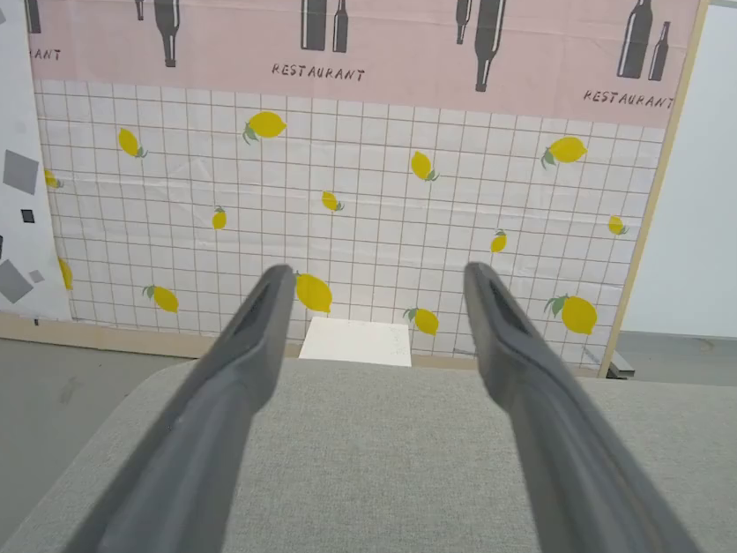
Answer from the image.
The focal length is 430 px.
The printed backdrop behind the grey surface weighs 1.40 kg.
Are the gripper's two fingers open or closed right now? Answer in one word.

Open

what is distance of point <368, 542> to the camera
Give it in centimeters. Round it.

29 centimetres.

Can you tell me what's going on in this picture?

Two grey gripper fingers reach over a grey fabric-like surface toward a backdrop printed with lemons, grid lines, bottles and the word "RESTAURANT".

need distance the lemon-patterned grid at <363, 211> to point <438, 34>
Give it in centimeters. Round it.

36 centimetres.

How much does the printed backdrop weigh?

The printed backdrop weighs 1.40 kg.

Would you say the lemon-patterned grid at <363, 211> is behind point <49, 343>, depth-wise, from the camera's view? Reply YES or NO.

NO.

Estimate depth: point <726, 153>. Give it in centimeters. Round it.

99 centimetres.

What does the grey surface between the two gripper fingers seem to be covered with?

Woven grey fabric

